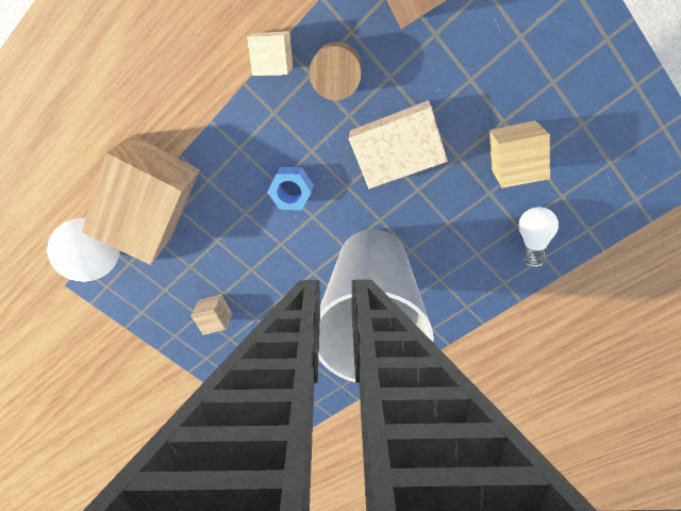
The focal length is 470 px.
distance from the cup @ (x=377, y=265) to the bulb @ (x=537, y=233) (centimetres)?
13.7
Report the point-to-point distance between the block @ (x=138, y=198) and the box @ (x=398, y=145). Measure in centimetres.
20.8
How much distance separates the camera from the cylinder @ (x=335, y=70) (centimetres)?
33.4
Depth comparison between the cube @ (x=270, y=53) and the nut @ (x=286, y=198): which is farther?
nut
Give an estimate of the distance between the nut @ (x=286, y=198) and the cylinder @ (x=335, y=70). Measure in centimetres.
11.6
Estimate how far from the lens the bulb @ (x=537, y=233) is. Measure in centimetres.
38.2
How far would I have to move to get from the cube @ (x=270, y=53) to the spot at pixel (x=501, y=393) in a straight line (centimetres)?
41.6
